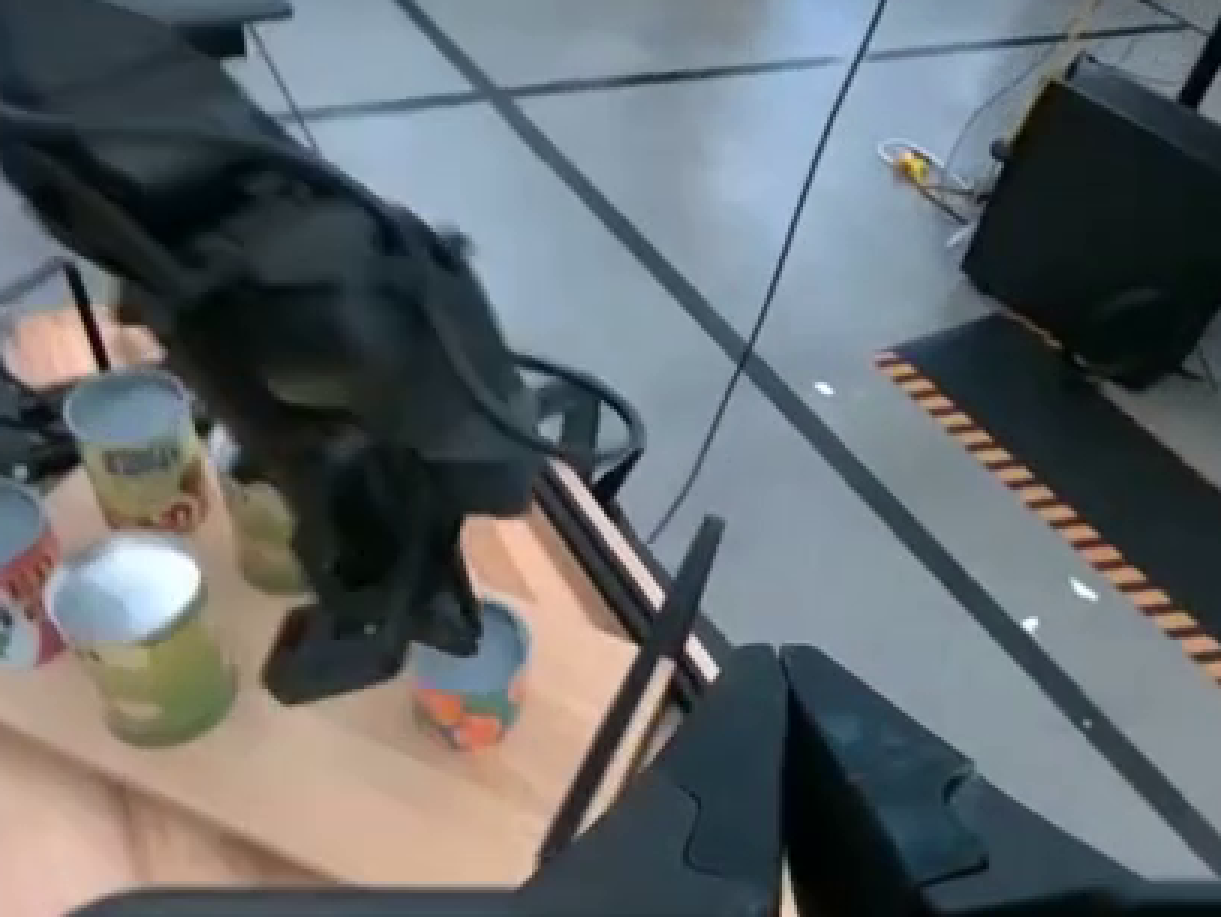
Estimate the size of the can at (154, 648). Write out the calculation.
Actual span ≈ 10.8 cm
Edges: (99, 545), (198, 731)
Apparent span = sqrt((198 - 99)^2 + (731 - 545)^2) = 211 px
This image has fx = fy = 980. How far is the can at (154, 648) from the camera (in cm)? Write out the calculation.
Depth = focal length * actual span / apparent span = 980 * 10.8 / 211 = 50.2 cm
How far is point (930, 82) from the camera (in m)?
3.736
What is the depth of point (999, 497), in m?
2.154
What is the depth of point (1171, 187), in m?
2.213
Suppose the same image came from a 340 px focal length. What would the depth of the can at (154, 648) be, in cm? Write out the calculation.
Depth = focal length * actual span / apparent span = 340 * 10.8 / 211 = 17.4 cm
